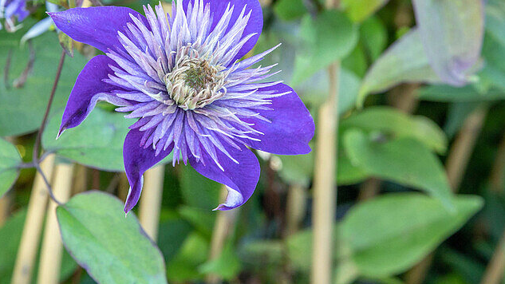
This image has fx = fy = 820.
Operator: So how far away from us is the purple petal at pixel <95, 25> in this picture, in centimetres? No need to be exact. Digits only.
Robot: 31
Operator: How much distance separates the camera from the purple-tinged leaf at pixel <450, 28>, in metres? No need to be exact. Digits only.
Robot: 0.48
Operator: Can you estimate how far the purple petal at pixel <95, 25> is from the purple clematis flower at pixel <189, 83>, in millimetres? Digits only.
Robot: 44
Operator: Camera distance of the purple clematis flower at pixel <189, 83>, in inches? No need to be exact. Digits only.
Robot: 13
